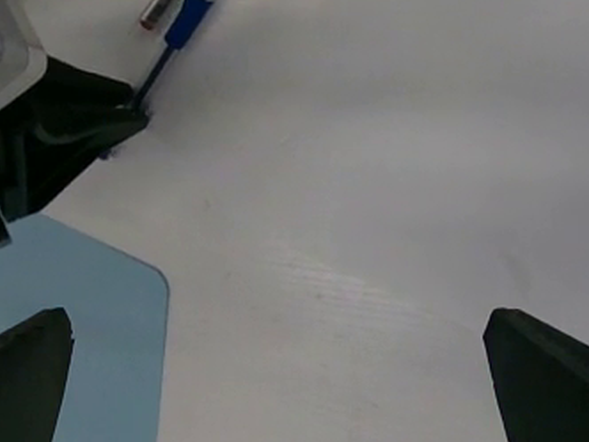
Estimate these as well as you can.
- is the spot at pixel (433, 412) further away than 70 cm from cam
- no
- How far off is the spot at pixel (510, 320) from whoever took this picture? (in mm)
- 136 mm
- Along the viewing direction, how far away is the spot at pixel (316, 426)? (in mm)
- 349 mm
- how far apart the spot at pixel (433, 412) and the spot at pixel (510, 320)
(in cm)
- 19 cm
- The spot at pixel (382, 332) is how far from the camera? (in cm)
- 31 cm
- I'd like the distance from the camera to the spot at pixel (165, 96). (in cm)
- 36 cm
